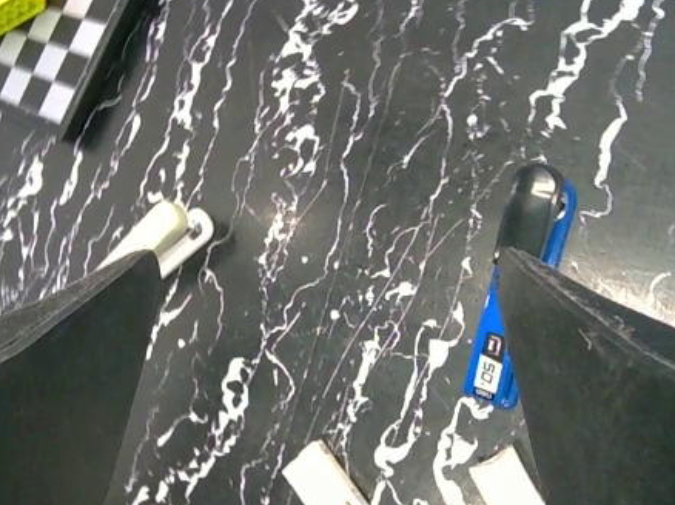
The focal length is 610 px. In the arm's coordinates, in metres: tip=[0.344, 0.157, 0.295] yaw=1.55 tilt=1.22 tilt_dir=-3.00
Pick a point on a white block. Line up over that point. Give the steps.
White block: pixel (322, 485)
Spot straight below the gripper: (493, 334)
Gap right in the picture ≈ -0.122 m
Gap up in the picture ≈ -0.092 m
Picture right, in the arm's axes = (cos(yaw), sin(yaw)) = (cos(1.55), sin(1.55)) = (0.021, 1.000)
Picture up, in the arm's axes = (-sin(yaw), cos(yaw)) = (-1.000, 0.021)
Move = gap right × picture right + gap up × picture up = -0.122 × (0.021, 1.000) + (-0.092) × (-1.000, 0.021) = (0.089, -0.124) m
New position = tip + move = (0.344, 0.157) + (0.089, -0.124) = (0.433, 0.033) m
Distance to move = √(0.089² + (-0.124)²) = 0.153 m
Lined up before moving (within 0.02 m)? 0.153 ≥ 0.02, so no
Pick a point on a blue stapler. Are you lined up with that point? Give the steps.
Blue stapler: pixel (541, 202)
Spot straight below the gripper: (493, 334)
Gap right in the picture ≈ 0.037 m
Gap up in the picture ≈ 0.072 m
Picture right, in the arm's axes = (cos(yaw), sin(yaw)) = (cos(1.55), sin(1.55)) = (0.021, 1.000)
Picture up, in the arm's axes = (-sin(yaw), cos(yaw)) = (-1.000, 0.021)
Move = gap right × picture right + gap up × picture up = 0.037 × (0.021, 1.000) + 0.072 × (-1.000, 0.021) = (-0.071, 0.039) m
New position = tip + move = (0.344, 0.157) + (-0.071, 0.039) = (0.273, 0.196) m
Distance to move = √((-0.071)² + 0.039²) = 0.081 m
Lined up (within 0.02 m)? 0.081 ≥ 0.02, so no
